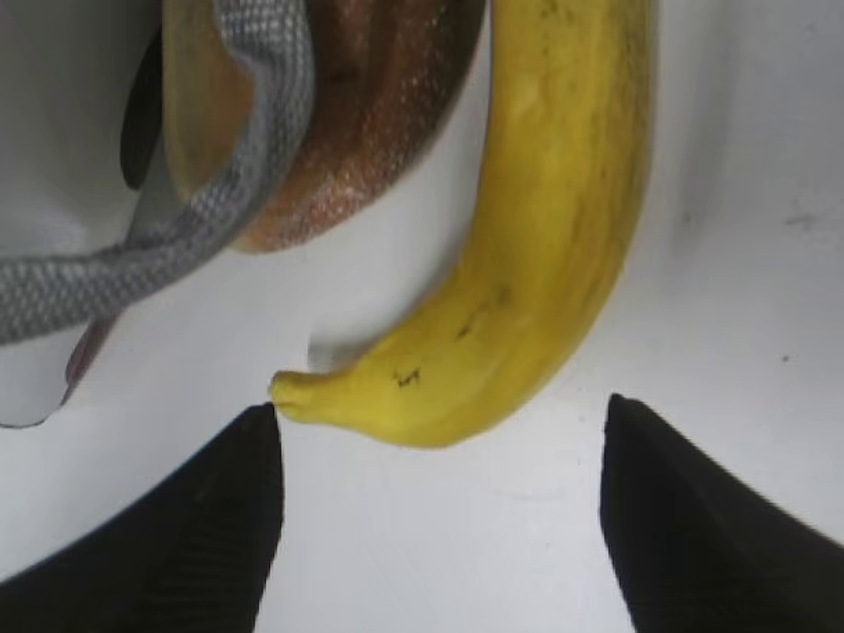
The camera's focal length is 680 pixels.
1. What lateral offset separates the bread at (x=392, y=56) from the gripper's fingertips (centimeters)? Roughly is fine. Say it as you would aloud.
left one centimetre
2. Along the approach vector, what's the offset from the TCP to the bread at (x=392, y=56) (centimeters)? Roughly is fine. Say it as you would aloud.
six centimetres
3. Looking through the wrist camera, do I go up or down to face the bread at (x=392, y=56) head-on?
up
